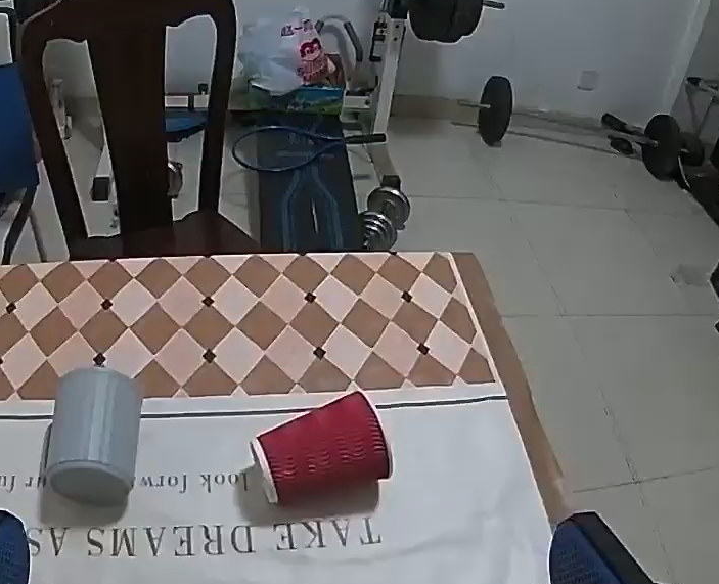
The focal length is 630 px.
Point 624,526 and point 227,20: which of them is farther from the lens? Point 624,526.
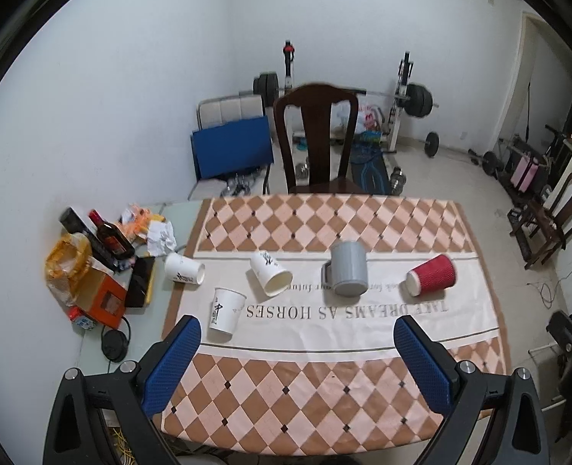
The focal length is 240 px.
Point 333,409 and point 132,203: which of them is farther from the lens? Point 132,203.
